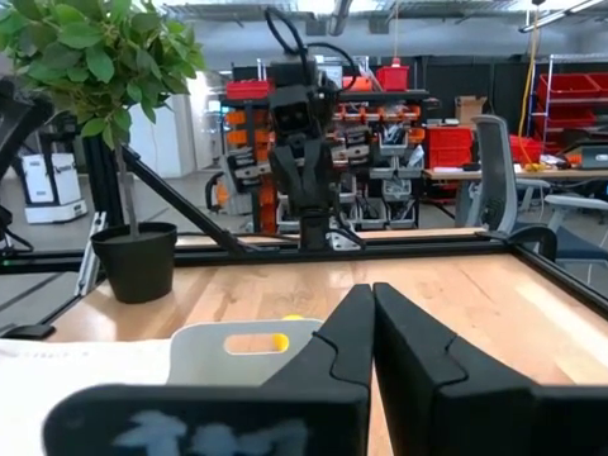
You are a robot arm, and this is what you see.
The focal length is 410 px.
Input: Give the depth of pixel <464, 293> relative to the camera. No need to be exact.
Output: 0.6 m
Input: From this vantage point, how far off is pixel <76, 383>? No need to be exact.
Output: 0.4 m
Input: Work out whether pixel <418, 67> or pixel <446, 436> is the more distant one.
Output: pixel <418, 67>
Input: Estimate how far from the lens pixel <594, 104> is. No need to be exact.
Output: 3.5 m
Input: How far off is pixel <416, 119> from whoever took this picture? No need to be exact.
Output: 2.1 m
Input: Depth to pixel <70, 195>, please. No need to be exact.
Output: 3.8 m
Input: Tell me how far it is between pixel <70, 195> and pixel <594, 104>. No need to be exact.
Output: 4.8 m
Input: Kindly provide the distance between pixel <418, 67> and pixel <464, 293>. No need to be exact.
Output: 3.7 m
